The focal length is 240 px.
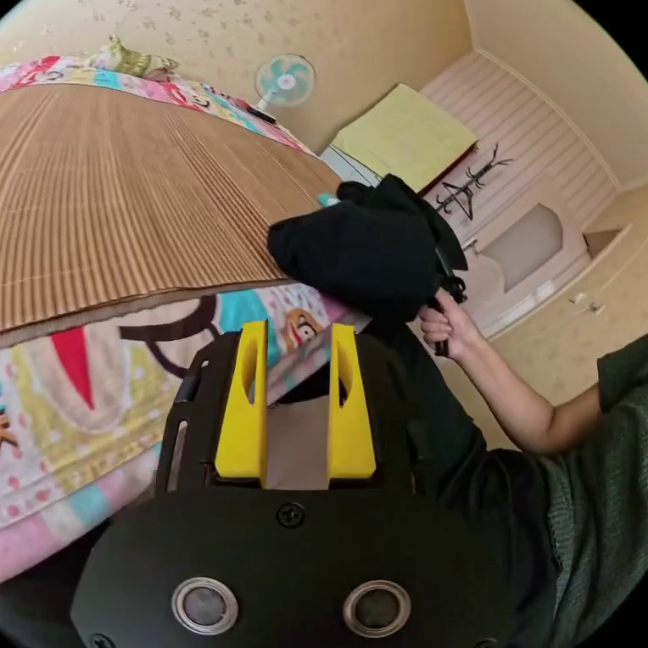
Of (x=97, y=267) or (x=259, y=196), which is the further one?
(x=259, y=196)

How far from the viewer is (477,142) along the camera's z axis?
1.790m

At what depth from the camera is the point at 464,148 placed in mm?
1814

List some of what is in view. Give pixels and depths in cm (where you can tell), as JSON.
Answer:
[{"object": "grey sleeve", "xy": [637, 423]}, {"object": "bamboo mat", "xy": [77, 194]}, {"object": "black pants", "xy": [366, 252]}, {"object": "yellow-green cloth", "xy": [405, 136], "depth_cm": 198.2}, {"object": "small fan", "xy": [283, 81]}, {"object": "bed", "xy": [45, 414]}]

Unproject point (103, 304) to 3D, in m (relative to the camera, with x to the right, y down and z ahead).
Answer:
(-0.190, -0.017, 0.151)

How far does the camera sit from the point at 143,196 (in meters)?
0.246

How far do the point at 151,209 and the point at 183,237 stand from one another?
0.067 meters

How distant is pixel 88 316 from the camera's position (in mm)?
136

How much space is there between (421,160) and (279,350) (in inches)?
103.96

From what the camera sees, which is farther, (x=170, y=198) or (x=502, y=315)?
(x=502, y=315)

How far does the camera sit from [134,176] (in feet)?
0.822

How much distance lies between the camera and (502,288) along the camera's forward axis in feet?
6.975

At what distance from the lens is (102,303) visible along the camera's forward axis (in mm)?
148

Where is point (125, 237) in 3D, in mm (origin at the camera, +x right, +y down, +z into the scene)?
(-219, -98, 198)

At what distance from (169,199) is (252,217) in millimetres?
155

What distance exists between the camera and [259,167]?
616 millimetres

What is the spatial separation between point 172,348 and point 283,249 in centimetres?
21.3

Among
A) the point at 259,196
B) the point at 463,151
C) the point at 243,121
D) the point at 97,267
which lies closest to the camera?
the point at 97,267
